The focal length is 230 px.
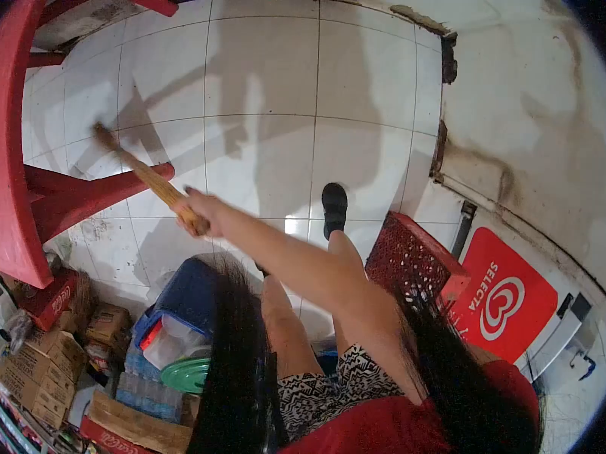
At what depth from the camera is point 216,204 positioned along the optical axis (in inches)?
12.02

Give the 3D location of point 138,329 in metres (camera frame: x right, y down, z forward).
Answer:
(-0.680, 0.427, 0.719)

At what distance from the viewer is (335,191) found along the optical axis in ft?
2.925

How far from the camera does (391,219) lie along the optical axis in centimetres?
92.5

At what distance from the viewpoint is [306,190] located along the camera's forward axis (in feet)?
2.901

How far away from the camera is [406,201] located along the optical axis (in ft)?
3.179

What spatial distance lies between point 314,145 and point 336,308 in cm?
68.0

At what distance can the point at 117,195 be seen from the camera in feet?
1.579

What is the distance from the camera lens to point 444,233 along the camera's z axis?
119.3 cm

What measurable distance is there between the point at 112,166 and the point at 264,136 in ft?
2.073

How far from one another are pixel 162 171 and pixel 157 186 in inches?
19.27

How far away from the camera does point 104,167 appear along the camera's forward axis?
2.310 feet

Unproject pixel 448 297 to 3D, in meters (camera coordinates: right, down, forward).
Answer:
(0.449, 0.212, 0.591)

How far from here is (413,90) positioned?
0.743m

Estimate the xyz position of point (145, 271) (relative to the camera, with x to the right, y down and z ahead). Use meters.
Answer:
(-0.785, 0.222, 0.960)

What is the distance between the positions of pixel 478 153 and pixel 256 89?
838 millimetres

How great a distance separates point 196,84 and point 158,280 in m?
0.907

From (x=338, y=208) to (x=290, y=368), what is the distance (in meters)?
0.621
